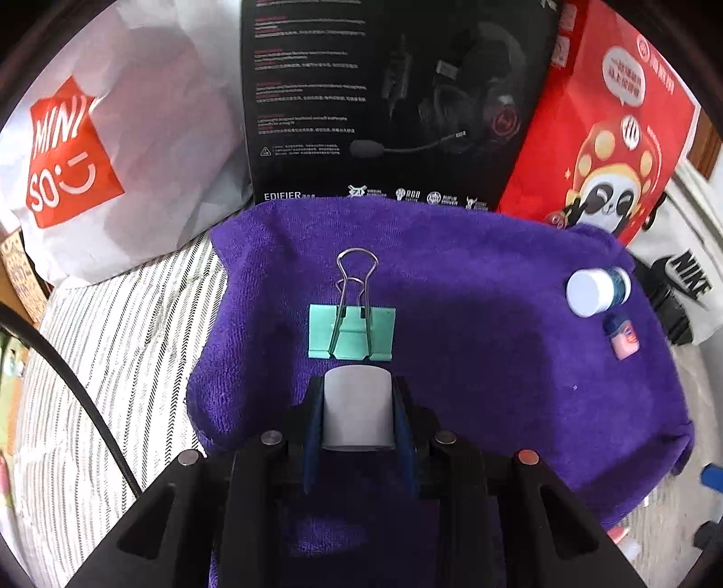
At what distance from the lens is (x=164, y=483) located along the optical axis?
5.2 cm

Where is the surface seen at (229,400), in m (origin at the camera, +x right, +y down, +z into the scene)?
(-0.046, 0.032, 0.090)

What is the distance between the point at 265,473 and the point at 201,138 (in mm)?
184

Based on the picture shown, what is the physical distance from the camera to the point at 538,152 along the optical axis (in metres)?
0.15

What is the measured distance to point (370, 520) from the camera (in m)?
0.10

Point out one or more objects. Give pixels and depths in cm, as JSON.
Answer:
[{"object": "headset box", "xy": [384, 100], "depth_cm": 13.9}, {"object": "green binder clip", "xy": [351, 333], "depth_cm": 13.2}, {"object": "grey cylinder", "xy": [357, 407], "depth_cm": 9.8}, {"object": "purple towel", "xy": [475, 353], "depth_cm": 14.6}]

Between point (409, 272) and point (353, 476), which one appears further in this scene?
point (409, 272)

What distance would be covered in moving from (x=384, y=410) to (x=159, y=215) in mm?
177

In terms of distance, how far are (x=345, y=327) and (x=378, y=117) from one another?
13.8 cm

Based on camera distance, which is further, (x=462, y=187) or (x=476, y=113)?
(x=462, y=187)

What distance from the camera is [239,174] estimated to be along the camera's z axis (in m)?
0.18

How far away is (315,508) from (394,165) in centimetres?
21.4

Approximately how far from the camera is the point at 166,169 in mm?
120

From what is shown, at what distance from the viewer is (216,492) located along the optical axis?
6.4 cm

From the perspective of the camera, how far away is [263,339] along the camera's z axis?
0.12 m

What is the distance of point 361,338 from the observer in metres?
0.13

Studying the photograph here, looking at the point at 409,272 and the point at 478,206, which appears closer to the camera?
the point at 409,272

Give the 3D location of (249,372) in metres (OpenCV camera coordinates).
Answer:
(-0.042, 0.023, 0.102)
